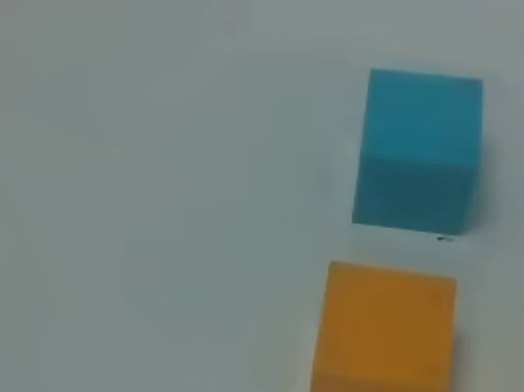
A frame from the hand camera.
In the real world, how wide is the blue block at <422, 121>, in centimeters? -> About 3.8 centimeters across.
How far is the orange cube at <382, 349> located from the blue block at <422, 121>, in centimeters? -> Roughly 8.9 centimeters.
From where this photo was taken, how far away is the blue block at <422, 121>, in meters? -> 0.399 meters.
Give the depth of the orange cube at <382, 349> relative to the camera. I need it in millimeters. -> Estimated at 350 millimeters.
